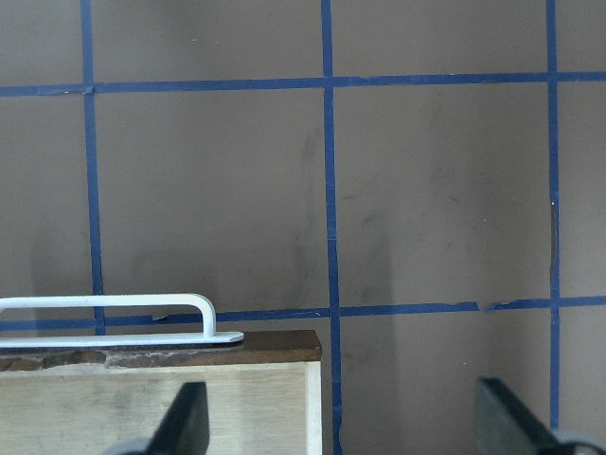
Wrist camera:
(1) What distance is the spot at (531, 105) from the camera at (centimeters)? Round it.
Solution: 47
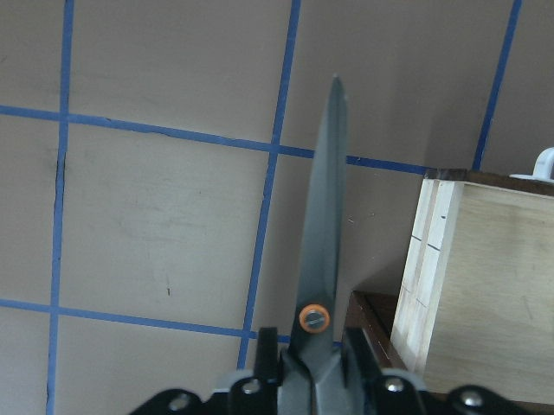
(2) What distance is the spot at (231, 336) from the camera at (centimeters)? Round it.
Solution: 52
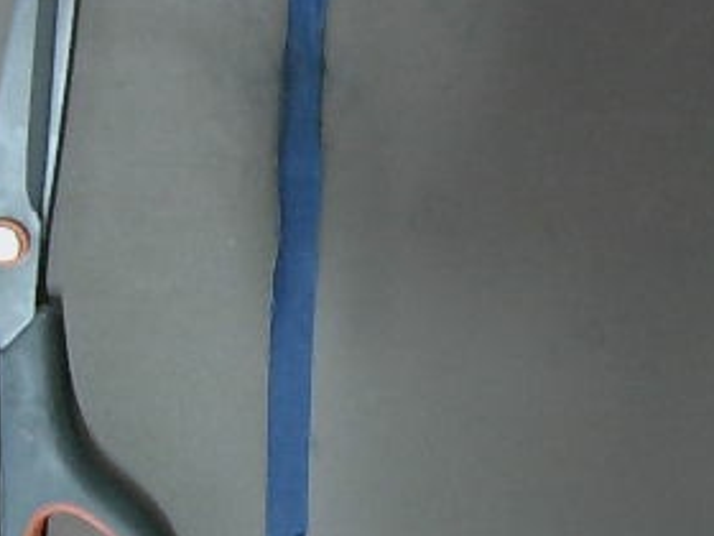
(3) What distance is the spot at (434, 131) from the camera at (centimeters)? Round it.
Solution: 26
